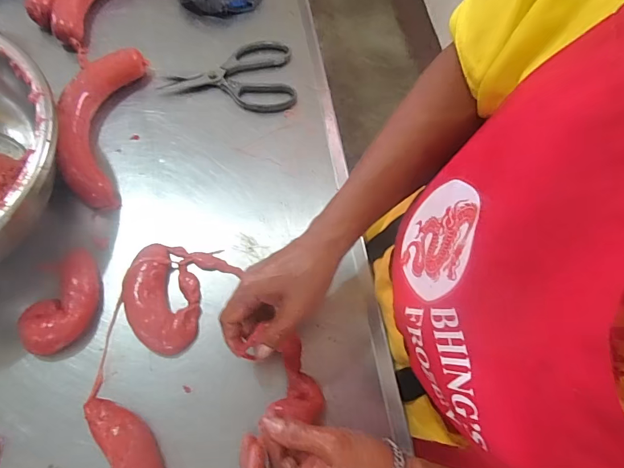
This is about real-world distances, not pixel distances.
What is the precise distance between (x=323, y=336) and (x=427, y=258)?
0.188m

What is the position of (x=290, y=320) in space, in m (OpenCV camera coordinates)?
(-0.021, 0.080, 0.356)

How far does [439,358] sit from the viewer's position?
289 millimetres

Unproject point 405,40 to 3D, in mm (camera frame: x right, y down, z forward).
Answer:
(398, -841, 1812)

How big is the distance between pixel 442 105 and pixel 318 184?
201mm

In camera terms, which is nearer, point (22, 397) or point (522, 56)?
point (522, 56)

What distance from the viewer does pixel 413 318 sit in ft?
1.036

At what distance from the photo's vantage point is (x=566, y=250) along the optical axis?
19.6cm

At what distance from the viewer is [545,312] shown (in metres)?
0.202

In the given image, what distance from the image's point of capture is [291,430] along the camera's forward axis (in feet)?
1.072

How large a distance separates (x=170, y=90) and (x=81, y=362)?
15.39 inches

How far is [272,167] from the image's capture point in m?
0.538

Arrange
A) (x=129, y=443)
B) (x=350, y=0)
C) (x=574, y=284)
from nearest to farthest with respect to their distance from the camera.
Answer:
(x=574, y=284) → (x=129, y=443) → (x=350, y=0)

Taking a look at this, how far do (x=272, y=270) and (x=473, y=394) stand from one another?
18.4 centimetres

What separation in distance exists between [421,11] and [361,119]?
0.706m

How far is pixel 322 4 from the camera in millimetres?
1754

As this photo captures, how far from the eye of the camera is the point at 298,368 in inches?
16.84

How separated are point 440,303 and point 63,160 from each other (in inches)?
18.31

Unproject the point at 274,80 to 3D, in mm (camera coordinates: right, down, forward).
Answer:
(-59, -226, 589)

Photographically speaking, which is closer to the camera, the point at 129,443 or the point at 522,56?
the point at 522,56

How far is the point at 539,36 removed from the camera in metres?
0.245

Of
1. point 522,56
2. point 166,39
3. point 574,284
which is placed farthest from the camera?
point 166,39

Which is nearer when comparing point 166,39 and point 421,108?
point 421,108
